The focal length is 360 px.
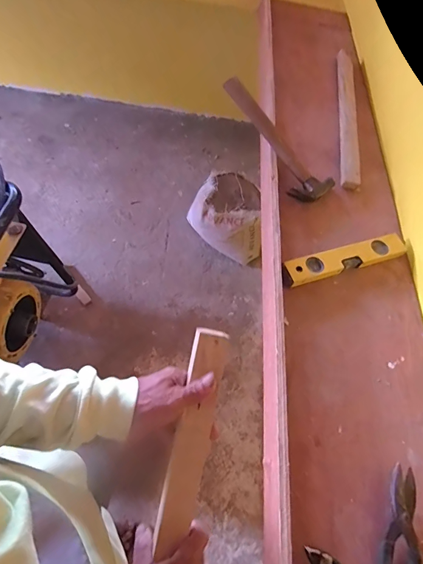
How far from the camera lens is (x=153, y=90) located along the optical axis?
1989mm

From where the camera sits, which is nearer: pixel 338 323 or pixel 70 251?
pixel 338 323

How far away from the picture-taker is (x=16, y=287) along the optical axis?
3.270 ft

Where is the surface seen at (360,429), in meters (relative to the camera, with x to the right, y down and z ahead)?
(0.251, 0.250, 0.601)

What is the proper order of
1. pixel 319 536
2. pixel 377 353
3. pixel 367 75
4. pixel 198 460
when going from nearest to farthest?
pixel 198 460, pixel 319 536, pixel 377 353, pixel 367 75

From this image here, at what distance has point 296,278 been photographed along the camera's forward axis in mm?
706

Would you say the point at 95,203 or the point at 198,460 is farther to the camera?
the point at 95,203

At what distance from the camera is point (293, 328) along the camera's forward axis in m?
0.66

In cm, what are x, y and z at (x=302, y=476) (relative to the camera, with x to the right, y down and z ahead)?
(14.4, 30.5, 55.8)

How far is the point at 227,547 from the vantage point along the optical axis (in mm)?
1092

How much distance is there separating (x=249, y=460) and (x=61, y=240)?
1.16 m

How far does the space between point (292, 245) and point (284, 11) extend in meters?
0.94

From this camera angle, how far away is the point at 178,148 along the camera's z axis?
1.90 meters

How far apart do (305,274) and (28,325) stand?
824 mm

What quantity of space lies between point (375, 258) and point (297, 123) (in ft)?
1.46

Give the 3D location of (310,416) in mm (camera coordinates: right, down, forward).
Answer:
(168, 228, 603)

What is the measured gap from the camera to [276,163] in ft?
2.71

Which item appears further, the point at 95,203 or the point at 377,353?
the point at 95,203

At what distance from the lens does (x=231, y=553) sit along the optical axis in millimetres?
1085

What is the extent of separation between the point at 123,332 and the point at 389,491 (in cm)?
106.3

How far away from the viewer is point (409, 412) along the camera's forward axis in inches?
24.52

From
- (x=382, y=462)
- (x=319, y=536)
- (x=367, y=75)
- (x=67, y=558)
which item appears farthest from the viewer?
(x=367, y=75)

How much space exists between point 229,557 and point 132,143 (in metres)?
1.84
